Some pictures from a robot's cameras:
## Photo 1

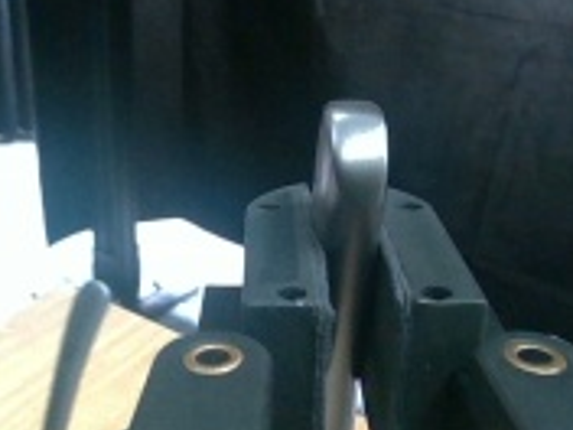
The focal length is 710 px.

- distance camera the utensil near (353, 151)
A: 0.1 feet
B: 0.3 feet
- B
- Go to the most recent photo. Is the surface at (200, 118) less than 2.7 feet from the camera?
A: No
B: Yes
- A
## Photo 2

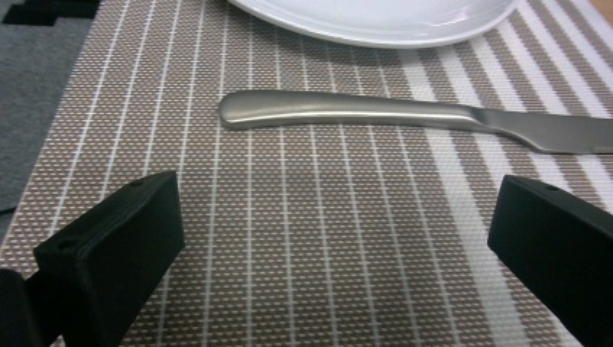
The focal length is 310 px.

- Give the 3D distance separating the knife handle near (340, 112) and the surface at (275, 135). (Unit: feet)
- 0.1 feet
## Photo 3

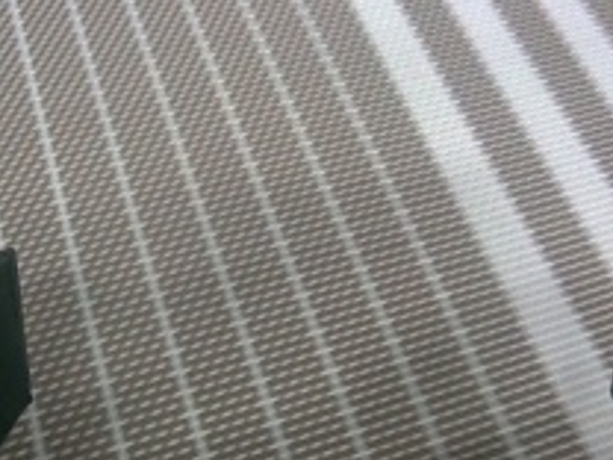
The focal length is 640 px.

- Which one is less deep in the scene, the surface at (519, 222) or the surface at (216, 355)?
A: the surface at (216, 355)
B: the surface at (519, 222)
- A
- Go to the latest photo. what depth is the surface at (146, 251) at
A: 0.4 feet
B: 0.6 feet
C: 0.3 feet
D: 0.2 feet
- A
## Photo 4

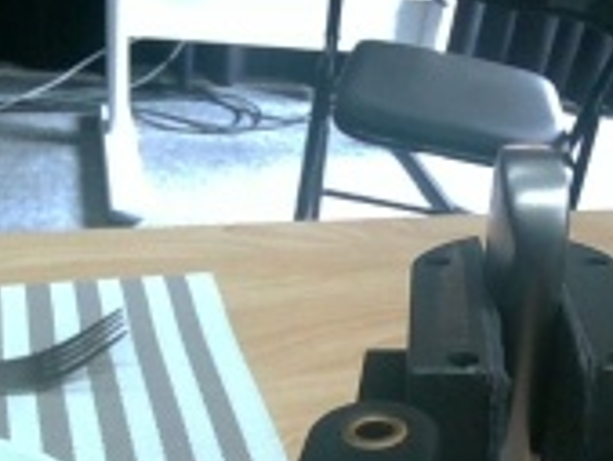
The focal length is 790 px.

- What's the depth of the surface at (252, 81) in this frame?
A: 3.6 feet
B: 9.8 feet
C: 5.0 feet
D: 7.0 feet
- D
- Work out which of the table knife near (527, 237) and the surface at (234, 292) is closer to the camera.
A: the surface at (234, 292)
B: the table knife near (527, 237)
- B
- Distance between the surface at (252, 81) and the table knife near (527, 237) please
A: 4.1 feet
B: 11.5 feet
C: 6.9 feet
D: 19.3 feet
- C
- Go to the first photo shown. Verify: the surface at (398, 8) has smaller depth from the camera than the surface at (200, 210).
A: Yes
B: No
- A
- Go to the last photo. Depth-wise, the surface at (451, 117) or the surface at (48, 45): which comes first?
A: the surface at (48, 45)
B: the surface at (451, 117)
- B
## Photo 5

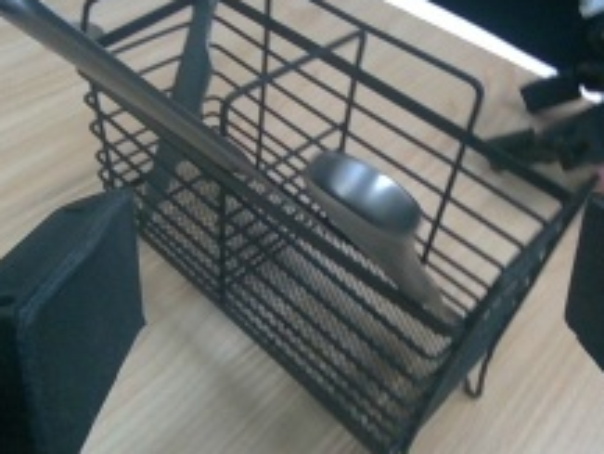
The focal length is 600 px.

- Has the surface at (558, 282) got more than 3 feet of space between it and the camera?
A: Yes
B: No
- B
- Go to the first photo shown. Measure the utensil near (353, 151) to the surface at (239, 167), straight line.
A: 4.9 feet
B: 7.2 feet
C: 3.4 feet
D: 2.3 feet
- A
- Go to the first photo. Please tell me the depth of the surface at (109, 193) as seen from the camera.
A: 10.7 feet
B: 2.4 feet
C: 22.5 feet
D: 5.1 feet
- D
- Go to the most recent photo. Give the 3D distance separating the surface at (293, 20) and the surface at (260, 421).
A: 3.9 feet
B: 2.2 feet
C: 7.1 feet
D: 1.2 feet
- D
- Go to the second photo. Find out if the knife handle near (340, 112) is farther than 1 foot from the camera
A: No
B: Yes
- A
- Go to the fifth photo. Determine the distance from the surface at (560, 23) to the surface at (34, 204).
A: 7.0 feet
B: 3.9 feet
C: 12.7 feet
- B
